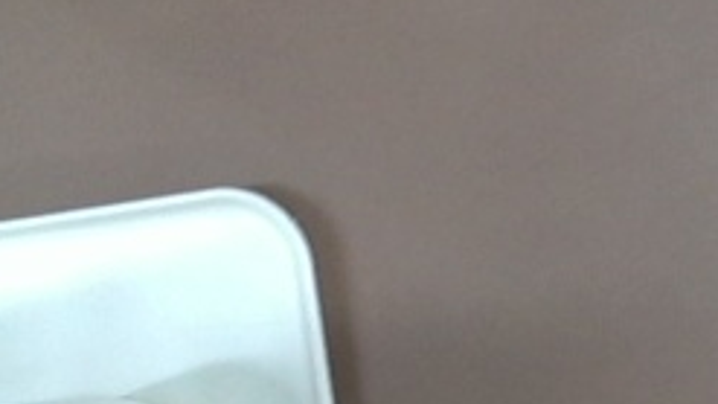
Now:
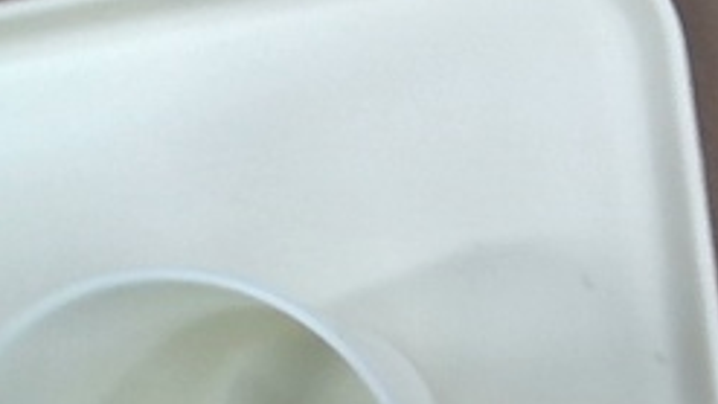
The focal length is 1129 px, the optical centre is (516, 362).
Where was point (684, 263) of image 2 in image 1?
[319, 376]
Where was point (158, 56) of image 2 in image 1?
[45, 254]
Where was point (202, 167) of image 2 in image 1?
[69, 315]
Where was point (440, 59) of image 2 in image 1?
[192, 262]
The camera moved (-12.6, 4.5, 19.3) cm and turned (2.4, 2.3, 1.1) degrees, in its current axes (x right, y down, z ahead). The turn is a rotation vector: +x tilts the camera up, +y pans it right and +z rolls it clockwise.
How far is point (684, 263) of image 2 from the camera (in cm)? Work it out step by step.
Same point in image 1: (319, 376)
Lens distortion: small
Without the rotation = (319, 376) rotated by (-2.4, -2.3, -1.1) degrees = (272, 428)
Disparity in x = 272 - 684 = -412 px
Pixels from centre = 272 - 516 = -244 px
Depth = (focal length * move right - pixels from centre * move ahead) / disparity = (1129 * (-12.6) - (-244) * 19.3) / (-412) = (-14225.4 - (-4709.2)) / (-412) = -9516.2 / (-412) = 23.1 cm
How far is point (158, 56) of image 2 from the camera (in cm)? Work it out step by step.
Same point in image 1: (45, 254)
Lens distortion: small
Without the rotation = (45, 254) rotated by (-2.4, -2.3, -1.1) degrees = (-9, 310)
Disparity in y = 310 - 56 = 254 px
Pixels from centre = 310 - 362 = -52 px
Depth = (focal length * move down - pixels from centre * move ahead) / disparity = (1129 * 4.5 - (-52) * 19.3) / 254 = (5080.5 - (-1003.6)) / 254 = 6084.1 / 254 = 24.0 cm
